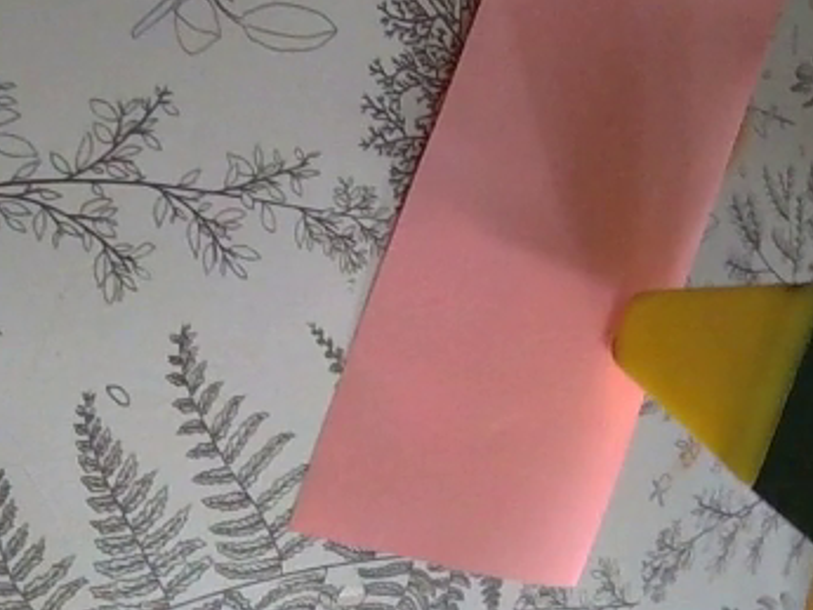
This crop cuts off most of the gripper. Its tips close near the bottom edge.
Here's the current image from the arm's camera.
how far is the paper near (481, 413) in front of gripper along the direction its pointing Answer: 0.103 meters.
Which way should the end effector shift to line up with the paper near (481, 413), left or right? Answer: The answer is right.
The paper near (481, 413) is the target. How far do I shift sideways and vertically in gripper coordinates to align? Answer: Move the gripper 0.032 meters to the right and 0.051 meters down.
